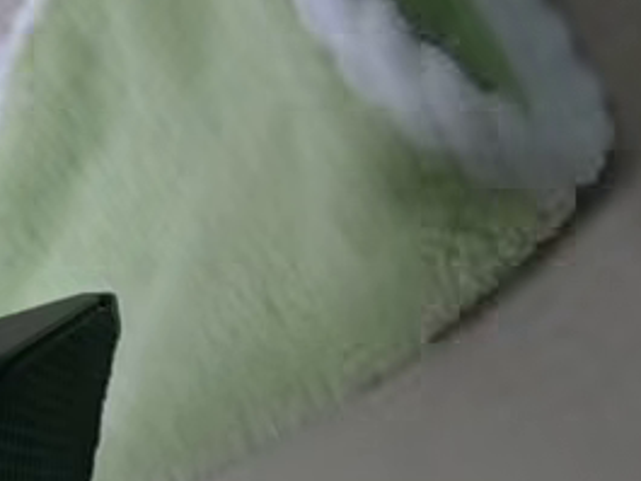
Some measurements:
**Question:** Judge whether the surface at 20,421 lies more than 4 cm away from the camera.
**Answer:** yes

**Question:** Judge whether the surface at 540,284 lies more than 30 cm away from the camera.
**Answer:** no

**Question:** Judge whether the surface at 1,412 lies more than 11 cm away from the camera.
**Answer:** no

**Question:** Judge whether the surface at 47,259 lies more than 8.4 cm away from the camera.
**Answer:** yes

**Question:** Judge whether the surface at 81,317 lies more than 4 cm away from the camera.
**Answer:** yes

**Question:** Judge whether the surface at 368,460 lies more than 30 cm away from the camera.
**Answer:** no

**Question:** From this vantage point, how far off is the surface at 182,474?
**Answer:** 17.3 cm

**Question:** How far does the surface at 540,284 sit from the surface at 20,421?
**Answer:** 7.0 cm

